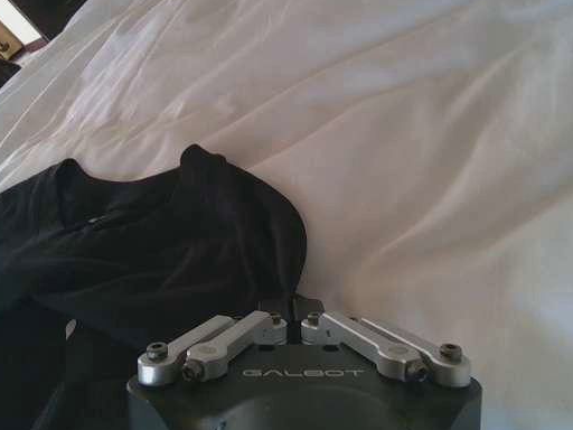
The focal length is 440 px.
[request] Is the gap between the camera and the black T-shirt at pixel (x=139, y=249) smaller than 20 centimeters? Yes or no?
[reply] no
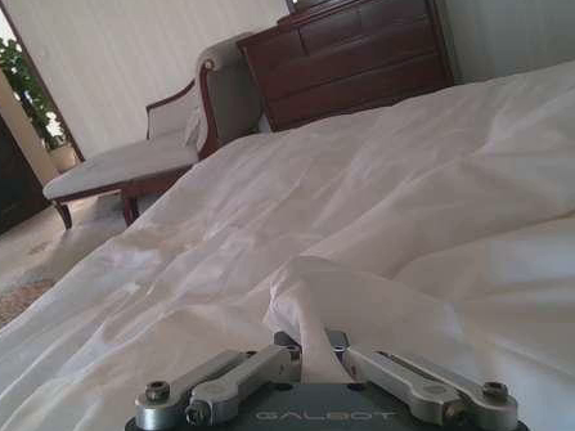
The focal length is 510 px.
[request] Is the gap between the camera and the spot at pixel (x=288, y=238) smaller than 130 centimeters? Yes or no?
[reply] yes
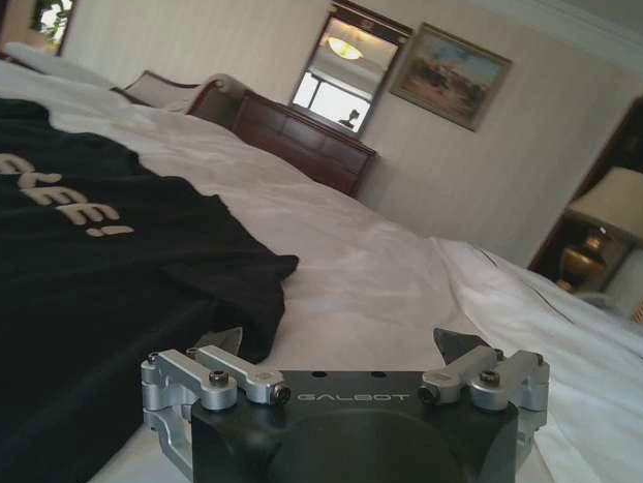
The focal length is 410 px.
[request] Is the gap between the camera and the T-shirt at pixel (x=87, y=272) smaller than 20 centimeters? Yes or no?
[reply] no
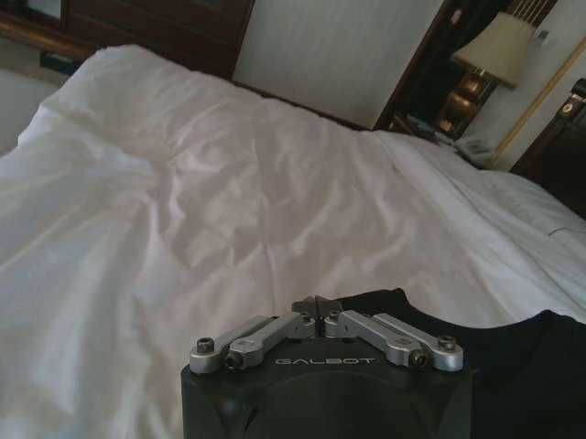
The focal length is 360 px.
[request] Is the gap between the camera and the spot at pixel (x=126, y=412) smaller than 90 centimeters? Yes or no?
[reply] yes
